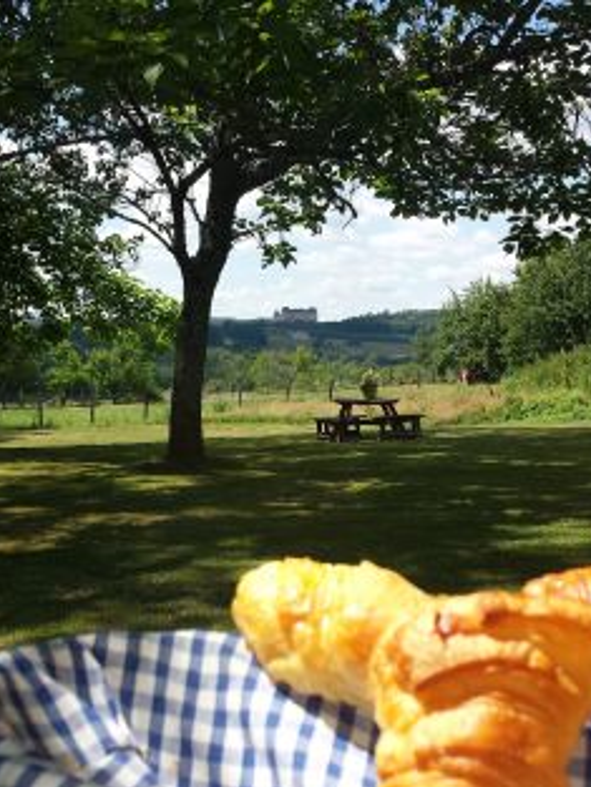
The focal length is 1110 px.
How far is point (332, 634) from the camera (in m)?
1.333
